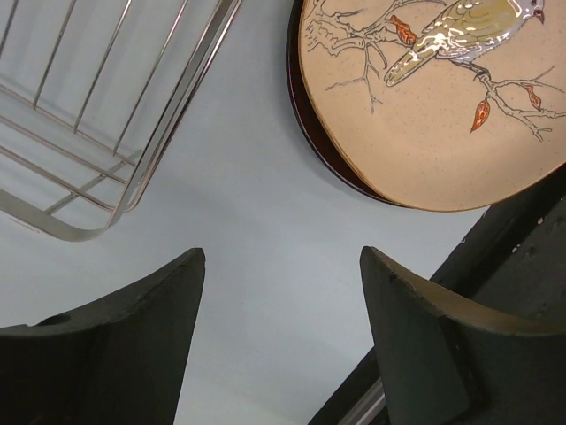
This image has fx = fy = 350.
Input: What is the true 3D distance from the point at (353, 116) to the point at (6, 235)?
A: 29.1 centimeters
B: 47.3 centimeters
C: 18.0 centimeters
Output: A
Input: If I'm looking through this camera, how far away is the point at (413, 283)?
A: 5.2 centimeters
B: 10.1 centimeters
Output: B
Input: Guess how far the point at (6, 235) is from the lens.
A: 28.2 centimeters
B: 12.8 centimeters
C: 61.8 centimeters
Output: A
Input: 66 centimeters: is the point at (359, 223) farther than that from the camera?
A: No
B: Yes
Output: A
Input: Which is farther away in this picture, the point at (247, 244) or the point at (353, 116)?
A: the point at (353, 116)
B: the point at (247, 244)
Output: B
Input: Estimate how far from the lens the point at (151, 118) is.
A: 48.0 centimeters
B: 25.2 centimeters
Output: B
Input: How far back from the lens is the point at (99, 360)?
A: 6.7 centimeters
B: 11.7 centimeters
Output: A
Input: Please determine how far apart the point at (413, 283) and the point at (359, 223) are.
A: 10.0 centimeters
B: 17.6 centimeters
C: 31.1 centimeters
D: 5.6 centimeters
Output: B
